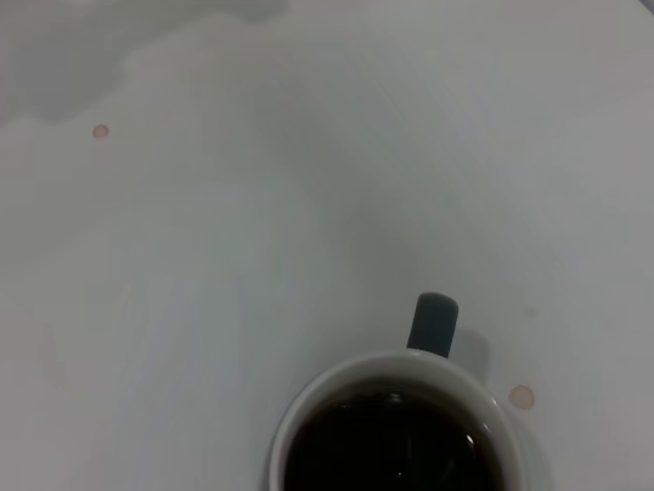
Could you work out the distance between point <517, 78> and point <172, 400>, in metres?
roughly 0.256 m
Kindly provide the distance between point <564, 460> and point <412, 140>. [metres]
roughly 0.178 m
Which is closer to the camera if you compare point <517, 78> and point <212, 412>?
point <212, 412>
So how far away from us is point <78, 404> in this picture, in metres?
roughly 0.319 m
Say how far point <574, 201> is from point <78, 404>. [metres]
roughly 0.256 m
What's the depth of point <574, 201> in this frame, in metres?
roughly 0.376 m
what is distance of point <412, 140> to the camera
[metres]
roughly 0.393 m
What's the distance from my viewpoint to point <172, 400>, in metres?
roughly 0.320 m
